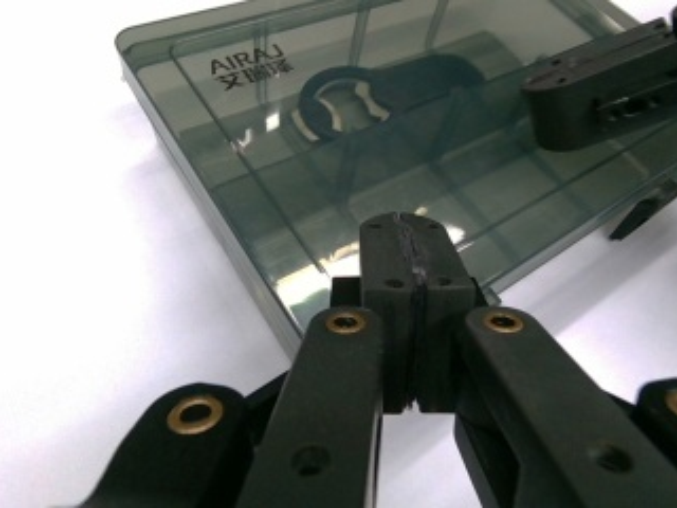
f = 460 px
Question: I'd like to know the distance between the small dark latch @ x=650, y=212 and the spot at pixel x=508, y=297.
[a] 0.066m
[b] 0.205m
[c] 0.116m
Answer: a

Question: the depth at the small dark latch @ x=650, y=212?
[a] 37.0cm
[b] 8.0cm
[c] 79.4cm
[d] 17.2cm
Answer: d

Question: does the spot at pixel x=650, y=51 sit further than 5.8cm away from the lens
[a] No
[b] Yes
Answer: b

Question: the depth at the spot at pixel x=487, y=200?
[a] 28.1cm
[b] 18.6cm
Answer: b

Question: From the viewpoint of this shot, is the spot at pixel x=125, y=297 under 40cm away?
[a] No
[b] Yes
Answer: b

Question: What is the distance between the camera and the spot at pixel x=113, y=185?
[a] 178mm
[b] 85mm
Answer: a

